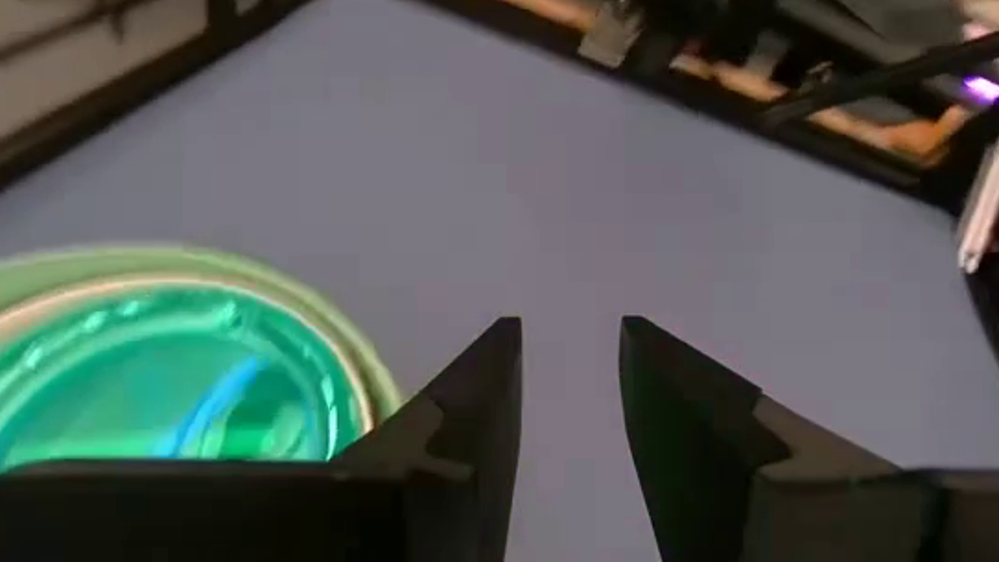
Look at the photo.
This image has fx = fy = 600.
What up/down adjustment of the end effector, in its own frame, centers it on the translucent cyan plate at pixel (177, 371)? down 0.105 m
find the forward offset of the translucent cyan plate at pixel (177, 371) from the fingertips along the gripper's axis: 0.152 m
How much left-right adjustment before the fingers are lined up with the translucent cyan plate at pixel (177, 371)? left 0.174 m
